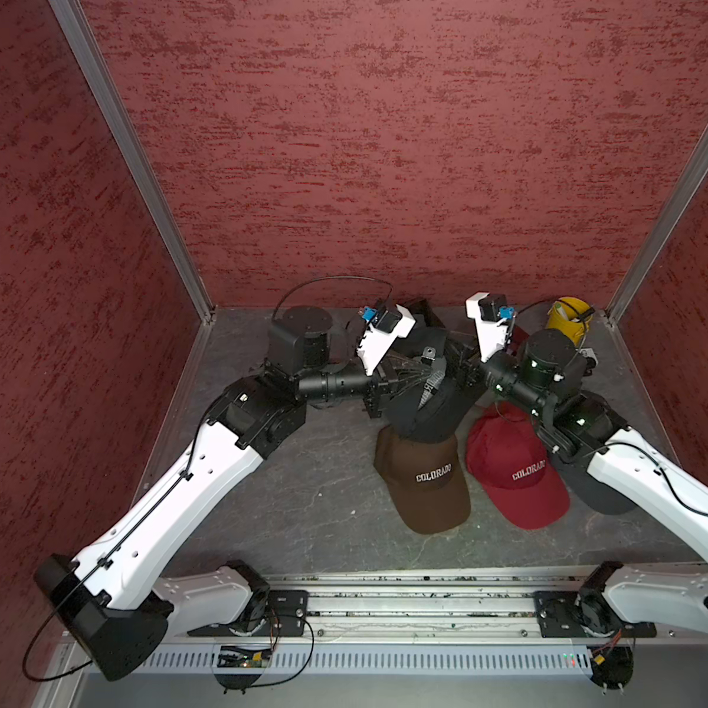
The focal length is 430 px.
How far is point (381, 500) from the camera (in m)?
0.888
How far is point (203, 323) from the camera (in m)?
1.264
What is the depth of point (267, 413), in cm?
46.1
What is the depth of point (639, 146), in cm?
90.3
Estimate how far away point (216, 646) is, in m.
0.726
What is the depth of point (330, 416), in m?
1.019
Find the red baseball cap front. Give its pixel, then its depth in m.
(513, 463), 0.854 m
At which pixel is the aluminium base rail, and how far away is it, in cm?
(341, 604), 77.5 cm
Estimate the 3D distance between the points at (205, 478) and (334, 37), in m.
0.750
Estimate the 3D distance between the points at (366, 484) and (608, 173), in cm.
86.1
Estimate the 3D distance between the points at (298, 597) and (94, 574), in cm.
46.0
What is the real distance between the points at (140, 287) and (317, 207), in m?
0.436
